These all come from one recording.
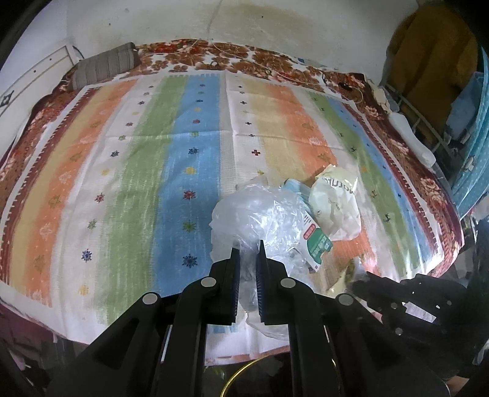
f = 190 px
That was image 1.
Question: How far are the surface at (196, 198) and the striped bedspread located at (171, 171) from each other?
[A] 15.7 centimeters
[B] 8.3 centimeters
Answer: B

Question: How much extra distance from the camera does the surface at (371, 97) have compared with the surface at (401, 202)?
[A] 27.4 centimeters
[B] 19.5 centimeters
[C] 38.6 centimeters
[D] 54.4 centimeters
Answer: C

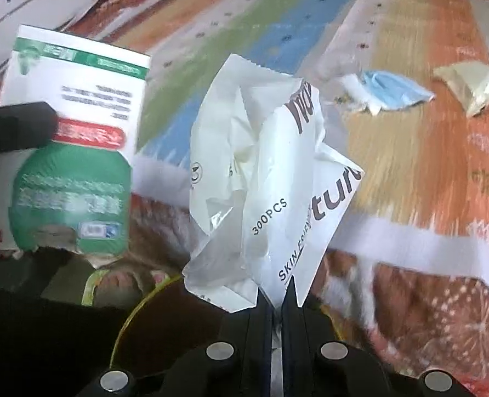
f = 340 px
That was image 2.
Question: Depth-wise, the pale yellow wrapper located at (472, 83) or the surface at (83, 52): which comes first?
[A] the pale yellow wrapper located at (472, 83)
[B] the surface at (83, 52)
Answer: B

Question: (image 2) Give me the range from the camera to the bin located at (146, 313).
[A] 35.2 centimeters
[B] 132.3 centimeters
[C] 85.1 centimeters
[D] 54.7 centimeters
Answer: A

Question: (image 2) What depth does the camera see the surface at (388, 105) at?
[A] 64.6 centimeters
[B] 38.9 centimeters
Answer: B

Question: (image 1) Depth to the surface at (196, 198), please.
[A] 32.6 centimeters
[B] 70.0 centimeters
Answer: A

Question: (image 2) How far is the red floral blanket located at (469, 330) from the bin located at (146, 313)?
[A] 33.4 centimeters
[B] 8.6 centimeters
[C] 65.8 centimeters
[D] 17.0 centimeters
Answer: A

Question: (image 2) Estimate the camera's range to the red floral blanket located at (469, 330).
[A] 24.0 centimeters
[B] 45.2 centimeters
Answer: A

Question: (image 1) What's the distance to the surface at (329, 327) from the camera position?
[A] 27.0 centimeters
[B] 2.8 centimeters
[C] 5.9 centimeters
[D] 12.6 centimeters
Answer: C

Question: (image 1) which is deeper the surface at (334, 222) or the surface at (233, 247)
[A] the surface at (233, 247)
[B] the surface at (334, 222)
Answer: B

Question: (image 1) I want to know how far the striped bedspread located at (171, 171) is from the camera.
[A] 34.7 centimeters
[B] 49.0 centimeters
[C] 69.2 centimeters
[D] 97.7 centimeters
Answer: A

